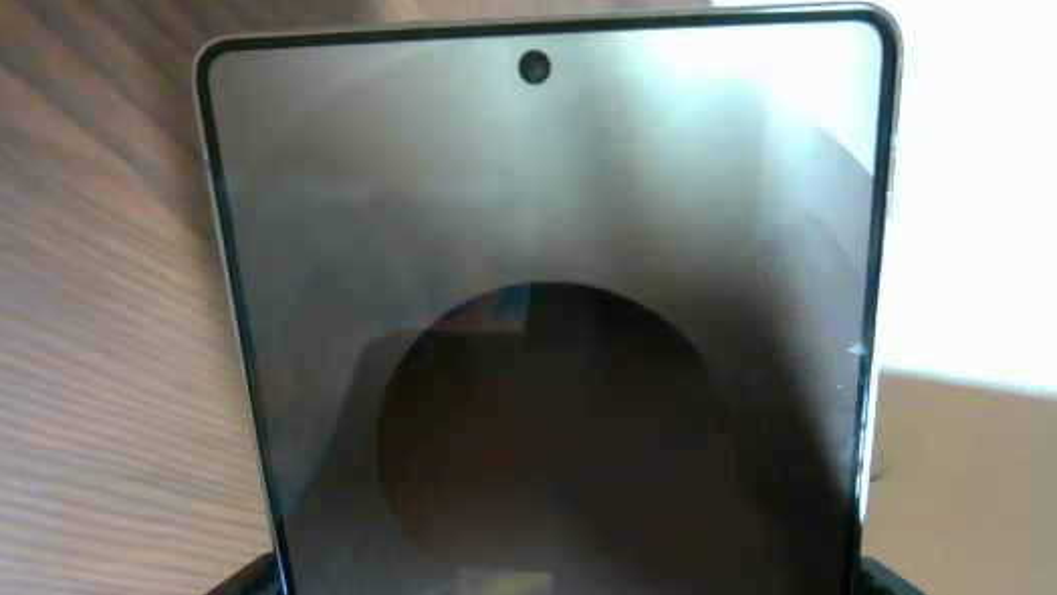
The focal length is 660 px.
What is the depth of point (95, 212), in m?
0.19
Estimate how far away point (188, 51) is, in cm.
20.4
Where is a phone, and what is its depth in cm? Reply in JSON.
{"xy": [549, 208], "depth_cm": 7.6}
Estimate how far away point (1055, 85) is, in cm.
46.7
